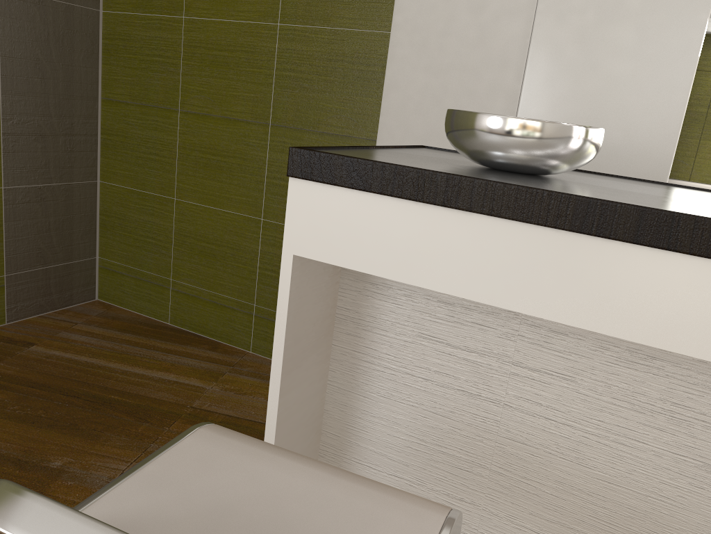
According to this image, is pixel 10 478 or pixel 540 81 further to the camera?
pixel 540 81

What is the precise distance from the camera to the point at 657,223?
0.85 meters

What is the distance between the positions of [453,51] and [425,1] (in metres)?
0.22

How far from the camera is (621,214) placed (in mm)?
874

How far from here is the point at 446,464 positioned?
131cm

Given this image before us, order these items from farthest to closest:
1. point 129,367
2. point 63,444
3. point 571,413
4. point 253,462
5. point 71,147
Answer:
point 71,147, point 129,367, point 63,444, point 571,413, point 253,462

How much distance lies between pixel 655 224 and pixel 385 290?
58 centimetres

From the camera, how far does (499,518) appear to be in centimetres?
128

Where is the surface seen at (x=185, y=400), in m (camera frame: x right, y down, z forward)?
(-0.68, 0.53, 2.46)

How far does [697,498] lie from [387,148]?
3.08ft

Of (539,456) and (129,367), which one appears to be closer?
(539,456)

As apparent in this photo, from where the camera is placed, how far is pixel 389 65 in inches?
94.7

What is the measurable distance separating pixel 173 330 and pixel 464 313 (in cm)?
222

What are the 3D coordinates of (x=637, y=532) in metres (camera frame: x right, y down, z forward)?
(0.53, 0.50, 1.15)

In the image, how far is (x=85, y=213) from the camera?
10.5 feet

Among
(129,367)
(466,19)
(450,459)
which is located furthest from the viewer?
(129,367)

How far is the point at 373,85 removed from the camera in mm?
2447

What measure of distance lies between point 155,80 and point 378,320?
2.16m

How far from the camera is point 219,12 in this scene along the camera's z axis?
2.71 m

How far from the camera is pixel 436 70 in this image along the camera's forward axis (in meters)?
2.32

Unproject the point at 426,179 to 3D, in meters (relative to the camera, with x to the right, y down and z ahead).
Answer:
(0.12, -0.14, 1.00)

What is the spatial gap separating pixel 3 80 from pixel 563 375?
8.66 feet
